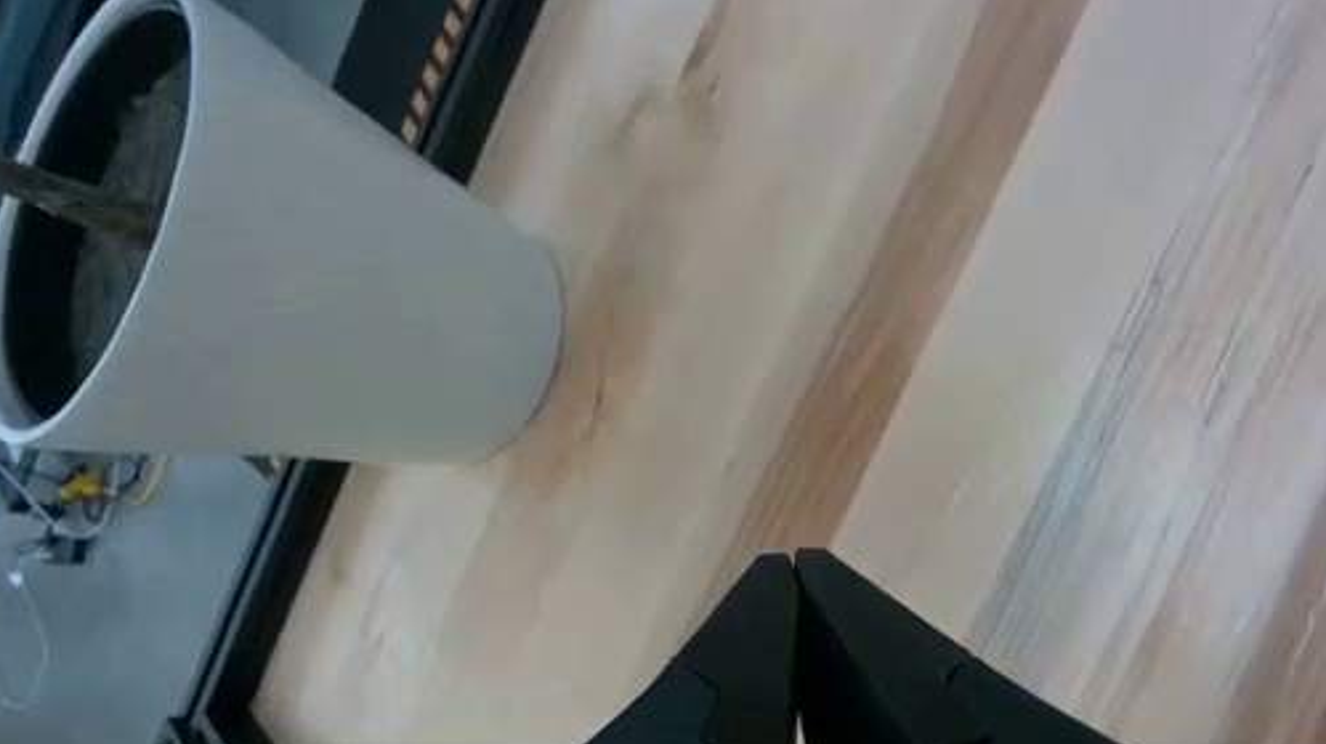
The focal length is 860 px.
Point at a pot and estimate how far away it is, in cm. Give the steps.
Position in the image: (341, 328)
Edges: (264, 452), (279, 54)
Span in the image = √((279 − 264)² + (452 − 54)²) = 398 px
Physical span ≈ 11.0 cm
Depth = focal length × physical span ÷ span in the image = 860 × 11.0 ÷ 398 = 23.8 cm
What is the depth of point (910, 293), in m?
0.235
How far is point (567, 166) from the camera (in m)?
0.327
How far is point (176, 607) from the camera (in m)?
2.080
